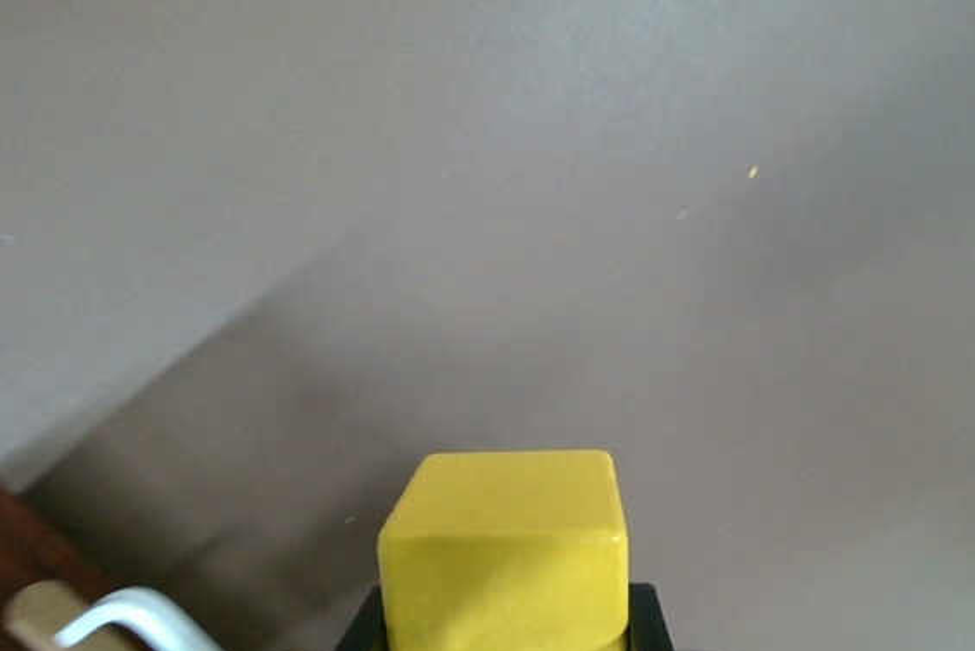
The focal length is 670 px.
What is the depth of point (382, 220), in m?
0.365
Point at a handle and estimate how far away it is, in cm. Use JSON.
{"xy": [149, 629], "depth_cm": 25.7}
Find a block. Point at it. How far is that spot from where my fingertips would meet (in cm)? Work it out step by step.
Where the fingertips would meet: pixel (512, 617), depth ≈ 16.4 cm
Block: pixel (503, 594), depth ≈ 13.6 cm
Ahead = object depth − fingertip depth = 13.6 − 16.4 = -2.8 cm
Right of the fingertips ≈ 0.0 cm
Down from the fingertips ≈ -1.5 cm
Straight-line distance = √(ahead² + right² + down²) = √((-2.8)² + 0.0² + (-1.5)²) = 3.2 cm
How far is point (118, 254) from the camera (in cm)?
35.9
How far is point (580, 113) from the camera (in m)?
0.357
